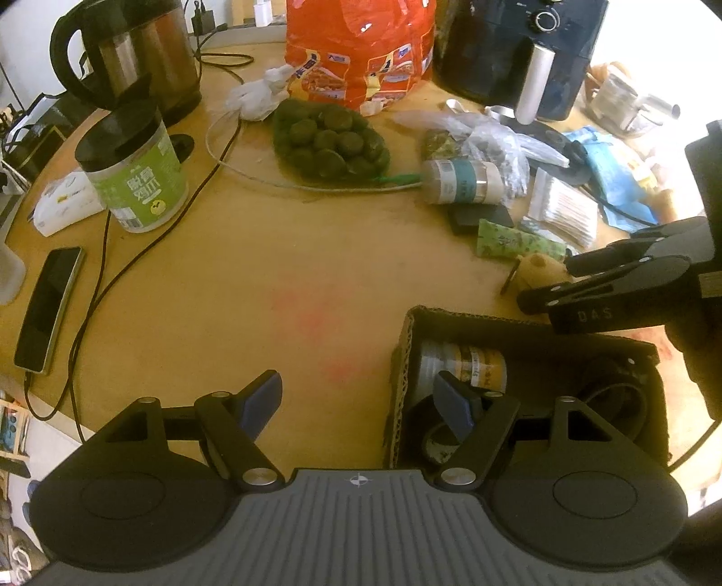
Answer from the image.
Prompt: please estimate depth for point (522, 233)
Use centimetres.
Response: approximately 30.3 centimetres

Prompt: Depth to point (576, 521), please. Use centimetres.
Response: approximately 4.1 centimetres

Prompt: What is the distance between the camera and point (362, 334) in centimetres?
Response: approximately 27.5 centimetres

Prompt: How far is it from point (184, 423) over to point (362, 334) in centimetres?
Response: approximately 19.6 centimetres

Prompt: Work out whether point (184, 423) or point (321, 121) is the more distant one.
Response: point (321, 121)

